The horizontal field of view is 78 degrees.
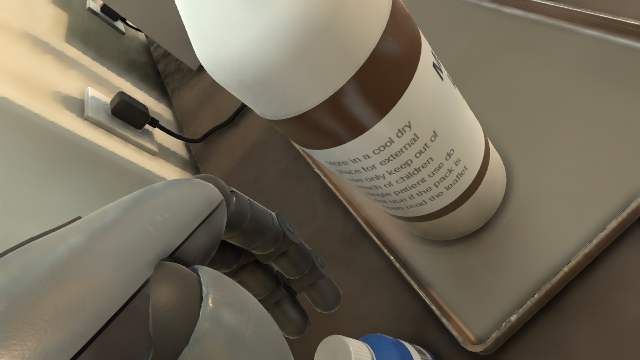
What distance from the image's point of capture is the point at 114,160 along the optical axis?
38.7 centimetres

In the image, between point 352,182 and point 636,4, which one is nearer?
point 352,182

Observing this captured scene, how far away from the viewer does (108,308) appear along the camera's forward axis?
65 mm

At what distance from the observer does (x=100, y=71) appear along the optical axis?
22.45 inches

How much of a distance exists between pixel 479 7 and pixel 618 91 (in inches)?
5.49

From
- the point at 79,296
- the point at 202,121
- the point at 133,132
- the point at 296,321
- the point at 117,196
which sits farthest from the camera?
the point at 202,121

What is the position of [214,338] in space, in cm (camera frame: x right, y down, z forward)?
(-2.1, 3.2, 8.0)

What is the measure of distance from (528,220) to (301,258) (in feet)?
0.459

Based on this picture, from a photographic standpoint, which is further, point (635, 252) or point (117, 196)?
point (117, 196)

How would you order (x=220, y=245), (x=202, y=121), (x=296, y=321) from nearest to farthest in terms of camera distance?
(x=220, y=245) < (x=296, y=321) < (x=202, y=121)

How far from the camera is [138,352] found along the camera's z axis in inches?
2.66

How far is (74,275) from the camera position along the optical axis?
6.5 cm

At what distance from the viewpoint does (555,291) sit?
199 mm

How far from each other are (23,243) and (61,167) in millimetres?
278

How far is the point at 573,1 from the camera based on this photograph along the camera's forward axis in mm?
277

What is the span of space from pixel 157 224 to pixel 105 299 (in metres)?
0.027

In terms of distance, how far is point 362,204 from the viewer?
0.310 m

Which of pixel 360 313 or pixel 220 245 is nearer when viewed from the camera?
pixel 220 245

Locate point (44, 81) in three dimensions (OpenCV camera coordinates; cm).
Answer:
(-29.0, -10.4, 41.4)

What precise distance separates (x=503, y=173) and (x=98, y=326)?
0.229 m

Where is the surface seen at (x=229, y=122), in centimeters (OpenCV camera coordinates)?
(-11.5, -7.3, 50.1)

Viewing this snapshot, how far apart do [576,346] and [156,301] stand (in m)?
0.202

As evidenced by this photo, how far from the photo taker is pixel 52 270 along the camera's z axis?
0.065 metres
